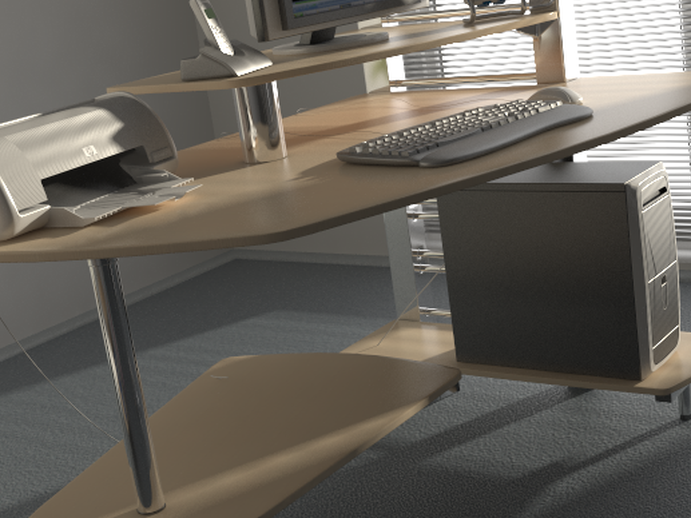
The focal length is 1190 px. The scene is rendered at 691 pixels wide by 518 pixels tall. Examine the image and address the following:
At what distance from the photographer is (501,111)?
2156 mm

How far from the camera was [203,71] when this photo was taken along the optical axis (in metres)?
2.12

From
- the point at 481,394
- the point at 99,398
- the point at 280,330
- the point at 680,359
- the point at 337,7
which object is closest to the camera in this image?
the point at 337,7

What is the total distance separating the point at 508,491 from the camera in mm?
2355

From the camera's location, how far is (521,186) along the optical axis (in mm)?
2478

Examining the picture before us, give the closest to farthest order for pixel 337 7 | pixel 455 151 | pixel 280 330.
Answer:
pixel 455 151 < pixel 337 7 < pixel 280 330

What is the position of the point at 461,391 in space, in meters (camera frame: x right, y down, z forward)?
(0.28, 0.33, 2.90)

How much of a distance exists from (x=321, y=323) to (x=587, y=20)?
1244 millimetres

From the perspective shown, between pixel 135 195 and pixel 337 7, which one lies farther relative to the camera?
pixel 337 7

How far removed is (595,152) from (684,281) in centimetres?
53

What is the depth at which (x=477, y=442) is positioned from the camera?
260 cm

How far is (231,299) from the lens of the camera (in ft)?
13.1

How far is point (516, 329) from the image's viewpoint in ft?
8.50

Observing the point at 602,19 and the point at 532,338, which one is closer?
the point at 532,338

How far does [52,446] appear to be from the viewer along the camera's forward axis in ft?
9.62

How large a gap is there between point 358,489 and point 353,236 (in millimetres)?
1819

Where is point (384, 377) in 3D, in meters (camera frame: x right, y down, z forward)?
(0.07, 0.23, 2.28)

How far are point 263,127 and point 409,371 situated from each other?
555 mm

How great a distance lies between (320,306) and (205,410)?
60.6 inches

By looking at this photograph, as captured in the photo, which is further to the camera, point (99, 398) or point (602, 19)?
point (602, 19)

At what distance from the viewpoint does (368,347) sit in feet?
9.49

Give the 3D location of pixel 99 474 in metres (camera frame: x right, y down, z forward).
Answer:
(-0.42, 0.37, 2.02)

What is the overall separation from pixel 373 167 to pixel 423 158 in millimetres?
97
